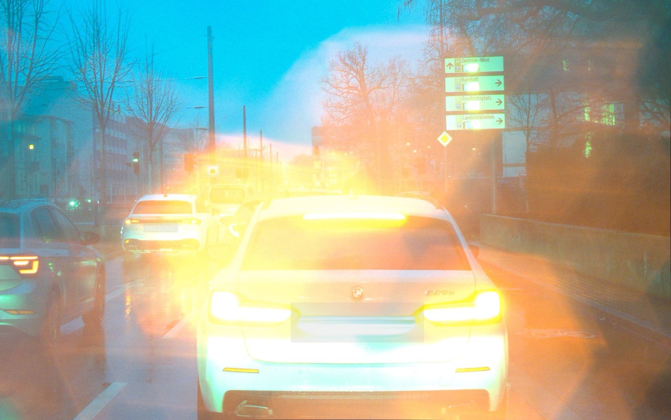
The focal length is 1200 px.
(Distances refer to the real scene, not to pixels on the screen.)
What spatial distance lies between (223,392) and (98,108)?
28673 mm

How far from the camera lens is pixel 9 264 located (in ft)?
33.9

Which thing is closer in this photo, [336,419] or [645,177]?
[336,419]

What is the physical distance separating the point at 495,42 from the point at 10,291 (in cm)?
3449

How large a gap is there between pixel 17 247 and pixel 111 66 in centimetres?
2438

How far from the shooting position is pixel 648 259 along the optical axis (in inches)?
652

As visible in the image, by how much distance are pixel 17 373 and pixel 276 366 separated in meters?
4.70

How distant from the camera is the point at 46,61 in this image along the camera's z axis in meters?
24.7

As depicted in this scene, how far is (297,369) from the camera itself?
633 cm

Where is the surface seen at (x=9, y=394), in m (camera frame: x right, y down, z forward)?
(-2.78, 1.61, 10.29)

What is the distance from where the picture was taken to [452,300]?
636cm

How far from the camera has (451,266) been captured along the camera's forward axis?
6.38 meters

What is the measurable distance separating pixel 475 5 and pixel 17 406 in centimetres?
2367

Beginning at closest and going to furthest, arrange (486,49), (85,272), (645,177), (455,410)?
(455,410) < (85,272) < (645,177) < (486,49)

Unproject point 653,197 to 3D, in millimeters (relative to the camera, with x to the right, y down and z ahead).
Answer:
(5319, -130, 19871)

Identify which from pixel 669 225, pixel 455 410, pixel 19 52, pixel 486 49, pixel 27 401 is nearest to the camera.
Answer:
pixel 455 410

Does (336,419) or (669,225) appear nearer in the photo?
(336,419)

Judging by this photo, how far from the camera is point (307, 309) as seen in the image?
6.33m

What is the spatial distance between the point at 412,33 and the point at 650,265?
20.4m

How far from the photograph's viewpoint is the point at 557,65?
35.4 m

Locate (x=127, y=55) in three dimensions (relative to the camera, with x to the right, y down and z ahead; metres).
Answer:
(-5.86, -4.25, 34.13)

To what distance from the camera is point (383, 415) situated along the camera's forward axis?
628 centimetres

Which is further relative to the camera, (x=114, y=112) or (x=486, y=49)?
(x=486, y=49)
